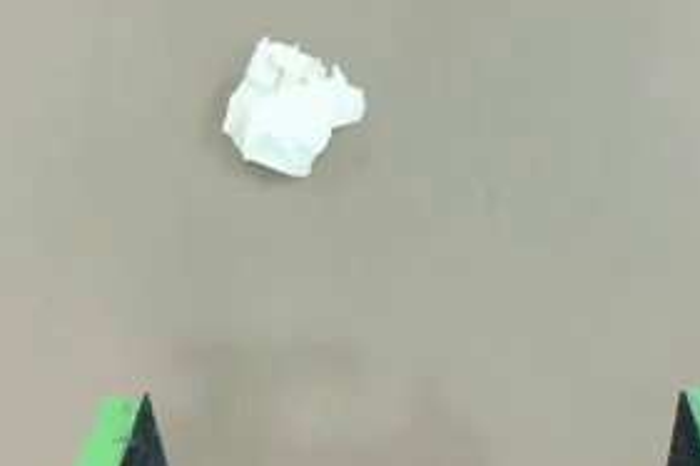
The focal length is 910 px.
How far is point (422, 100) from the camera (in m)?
0.46
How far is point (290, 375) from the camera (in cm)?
41.4
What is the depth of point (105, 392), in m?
0.40
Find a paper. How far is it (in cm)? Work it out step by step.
Location: (290, 100)
Edges: (264, 166), (320, 61)
Apparent size = √((320 − 264)² + (166 − 61)²) = 119 px
Real size ≈ 5.9 cm
Depth = focal length × real size / apparent size = 910 × 5.9 / 119 = 45.1 cm
